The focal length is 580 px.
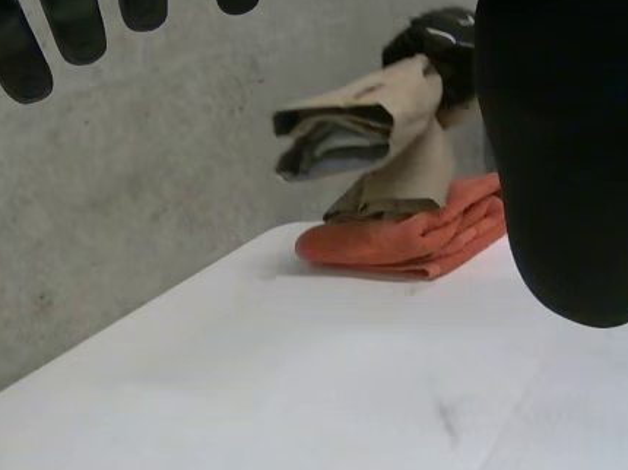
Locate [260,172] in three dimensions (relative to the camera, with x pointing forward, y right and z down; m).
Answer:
(0.982, -0.093, -0.107)

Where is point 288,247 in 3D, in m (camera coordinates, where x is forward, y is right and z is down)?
(0.853, -0.039, 0.018)

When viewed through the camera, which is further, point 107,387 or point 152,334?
point 152,334

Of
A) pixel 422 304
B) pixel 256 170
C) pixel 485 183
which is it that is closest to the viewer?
pixel 422 304

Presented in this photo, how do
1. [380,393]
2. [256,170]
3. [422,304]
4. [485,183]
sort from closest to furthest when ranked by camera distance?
[380,393] → [422,304] → [485,183] → [256,170]

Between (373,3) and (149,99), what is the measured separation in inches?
25.93

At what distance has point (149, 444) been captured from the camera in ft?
1.468

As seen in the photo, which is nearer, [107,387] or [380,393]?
[380,393]

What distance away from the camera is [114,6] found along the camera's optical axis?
761 mm

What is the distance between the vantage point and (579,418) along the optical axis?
0.365 metres

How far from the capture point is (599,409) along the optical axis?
368mm

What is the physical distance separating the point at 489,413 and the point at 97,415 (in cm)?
34.3

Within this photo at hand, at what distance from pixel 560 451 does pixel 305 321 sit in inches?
11.46

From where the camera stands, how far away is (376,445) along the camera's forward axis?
38.4cm

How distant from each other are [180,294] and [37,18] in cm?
40.1

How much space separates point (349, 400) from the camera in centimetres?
43.9

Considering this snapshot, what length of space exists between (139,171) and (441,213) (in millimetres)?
427

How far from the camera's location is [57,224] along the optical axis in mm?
697

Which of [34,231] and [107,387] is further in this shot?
[34,231]

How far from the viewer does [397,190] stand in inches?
24.02

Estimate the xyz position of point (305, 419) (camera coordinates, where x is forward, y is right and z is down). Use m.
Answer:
(0.428, -0.007, 0.137)

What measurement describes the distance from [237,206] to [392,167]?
0.386 metres

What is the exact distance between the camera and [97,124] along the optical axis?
741 millimetres
